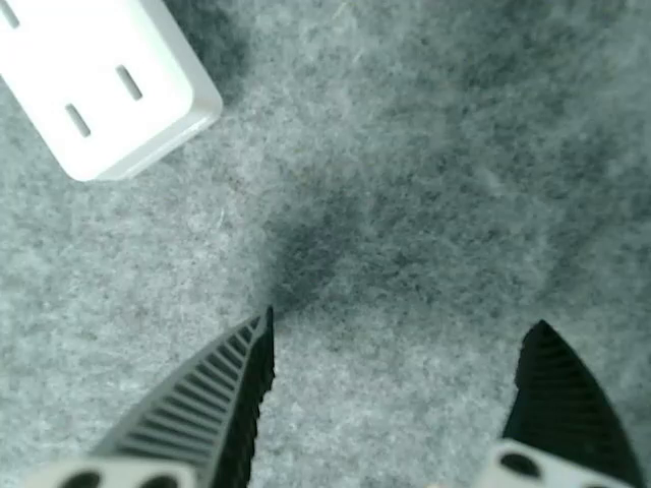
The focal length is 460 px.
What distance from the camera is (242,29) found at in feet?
0.392

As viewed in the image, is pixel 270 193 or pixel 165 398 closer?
pixel 165 398

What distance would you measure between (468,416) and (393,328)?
47 mm

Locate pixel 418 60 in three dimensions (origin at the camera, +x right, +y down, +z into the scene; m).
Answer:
(0.027, -0.047, 0.122)

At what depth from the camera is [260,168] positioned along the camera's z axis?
13.2 centimetres

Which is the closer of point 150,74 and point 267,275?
point 150,74

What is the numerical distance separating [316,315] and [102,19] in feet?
0.324

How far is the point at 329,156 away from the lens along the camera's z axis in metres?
0.131

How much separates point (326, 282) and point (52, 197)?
0.278 feet

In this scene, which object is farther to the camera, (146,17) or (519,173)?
(519,173)

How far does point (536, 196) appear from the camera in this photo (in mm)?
134

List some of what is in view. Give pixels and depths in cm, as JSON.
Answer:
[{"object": "white outlet", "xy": [97, 82], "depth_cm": 9.8}]

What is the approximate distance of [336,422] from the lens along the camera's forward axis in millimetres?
166

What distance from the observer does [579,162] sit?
0.130m

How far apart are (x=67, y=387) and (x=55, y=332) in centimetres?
2.2

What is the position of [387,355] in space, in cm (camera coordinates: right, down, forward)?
(2.4, 3.8, 15.5)

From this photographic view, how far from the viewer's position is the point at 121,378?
6.30 inches

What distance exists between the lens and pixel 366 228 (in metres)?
0.138
